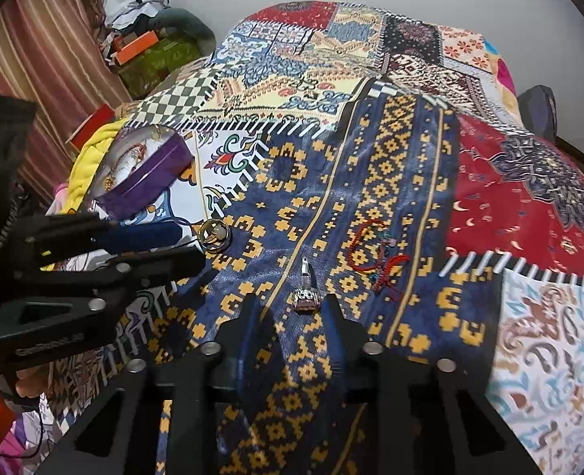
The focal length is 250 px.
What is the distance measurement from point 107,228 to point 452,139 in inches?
9.88

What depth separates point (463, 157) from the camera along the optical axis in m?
0.146

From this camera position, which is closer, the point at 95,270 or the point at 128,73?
the point at 95,270

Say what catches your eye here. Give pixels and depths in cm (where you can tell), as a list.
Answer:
- tangled red cord bracelet [375, 256]
- dark stone [304, 296]: 13.4 cm

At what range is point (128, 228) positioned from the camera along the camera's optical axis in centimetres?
13.0

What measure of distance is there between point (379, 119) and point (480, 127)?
0.096 meters

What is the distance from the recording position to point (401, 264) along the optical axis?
0.133 metres

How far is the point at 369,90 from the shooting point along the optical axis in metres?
0.202

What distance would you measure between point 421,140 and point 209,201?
16.8 cm

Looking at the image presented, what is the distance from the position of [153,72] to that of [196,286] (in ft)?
5.395

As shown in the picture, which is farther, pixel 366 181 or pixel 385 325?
pixel 366 181

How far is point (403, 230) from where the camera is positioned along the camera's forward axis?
0.145m

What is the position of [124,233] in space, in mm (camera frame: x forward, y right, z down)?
(126, -102, -3)

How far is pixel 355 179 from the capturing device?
0.168m

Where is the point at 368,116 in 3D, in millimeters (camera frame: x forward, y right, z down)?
(171, 60, -95)

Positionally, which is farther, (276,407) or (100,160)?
(100,160)

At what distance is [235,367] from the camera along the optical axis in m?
0.070

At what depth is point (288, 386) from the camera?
110 mm
